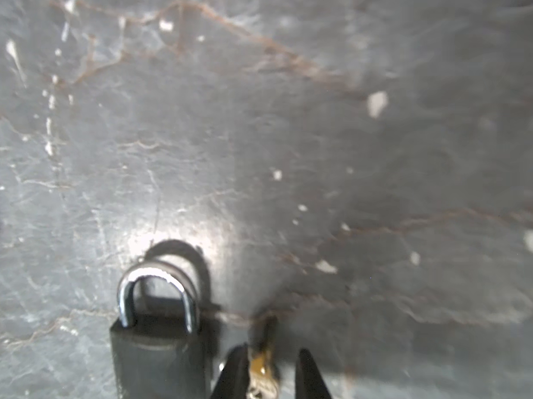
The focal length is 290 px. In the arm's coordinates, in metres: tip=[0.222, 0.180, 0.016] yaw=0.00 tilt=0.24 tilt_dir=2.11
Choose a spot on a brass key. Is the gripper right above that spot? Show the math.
Brass key: at (262, 373)
Spot straight below the gripper: (270, 344)
Gap right in the picture ≈ -0.003 m
Gap up in the picture ≈ -0.008 m
Picture right, in the arm's axes = (cos(yaw), sin(yaw)) = (cos(0.00), sin(0.00)) = (1.000, 0.000)
Picture up, in the arm's axes = (-sin(yaw), cos(yaw)) = (0.000, 1.000)
Move = gap right * picture right + gap up * picture up = -0.003 * (1.000, 0.000) + (-0.008) * (0.000, 1.000) = (-0.003, -0.008) m
New position = tip + move = (0.222, 0.180) + (-0.003, -0.008) = (0.219, 0.172) m
Length of the move = sqrt((-0.003)^2 + (-0.008)^2) = 0.009 m
Lined up (within 0.02 m)? 0.009 < 0.02, so yes
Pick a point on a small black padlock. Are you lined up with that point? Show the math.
Small black padlock: at (163, 358)
Spot straight below the gripper: (270, 344)
Gap right in the picture ≈ -0.033 m
Gap up in the picture ≈ 0.003 m
Picture right, in the arm's axes = (cos(yaw), sin(yaw)) = (cos(0.00), sin(0.00)) = (1.000, 0.000)
Picture up, in the arm's axes = (-sin(yaw), cos(yaw)) = (0.000, 1.000)
Move = gap right * picture right + gap up * picture up = -0.033 * (1.000, 0.000) + 0.003 * (0.000, 1.000) = (-0.033, 0.003) m
New position = tip + move = (0.222, 0.180) + (-0.033, 0.003) = (0.189, 0.183) m
Length of the move = sqrt((-0.033)^2 + 0.003^2) = 0.033 m
Lined up (within 0.02 m)? 0.033 >= 0.02, so no
